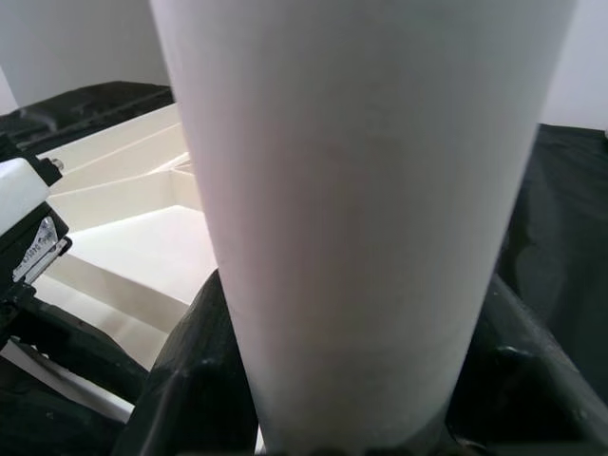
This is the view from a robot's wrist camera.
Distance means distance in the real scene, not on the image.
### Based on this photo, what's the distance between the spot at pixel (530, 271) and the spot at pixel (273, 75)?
22.0 centimeters.

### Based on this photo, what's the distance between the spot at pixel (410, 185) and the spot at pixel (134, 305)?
24.1 centimeters.

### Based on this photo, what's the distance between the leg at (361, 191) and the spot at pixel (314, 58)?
1.6 centimeters.

